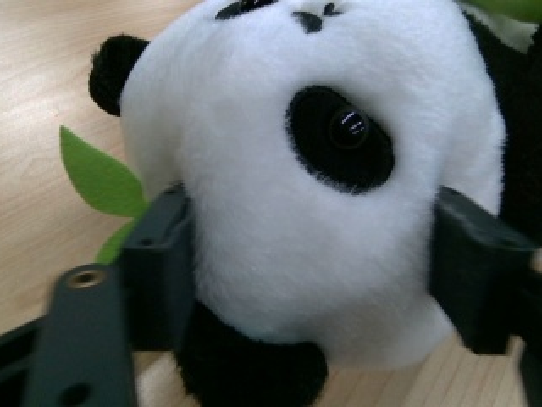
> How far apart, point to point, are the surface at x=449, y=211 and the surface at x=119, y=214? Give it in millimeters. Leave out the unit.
124
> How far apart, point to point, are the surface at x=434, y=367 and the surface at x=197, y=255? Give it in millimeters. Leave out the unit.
118
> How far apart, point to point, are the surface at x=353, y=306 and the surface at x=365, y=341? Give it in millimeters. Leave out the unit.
12
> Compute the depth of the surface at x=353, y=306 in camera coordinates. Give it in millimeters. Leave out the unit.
86
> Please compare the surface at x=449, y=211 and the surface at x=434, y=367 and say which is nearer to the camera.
surface at x=449, y=211
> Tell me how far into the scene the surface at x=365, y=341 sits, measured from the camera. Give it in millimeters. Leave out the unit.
91
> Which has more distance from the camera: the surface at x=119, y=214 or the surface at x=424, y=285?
surface at x=119, y=214
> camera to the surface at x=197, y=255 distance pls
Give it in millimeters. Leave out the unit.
87
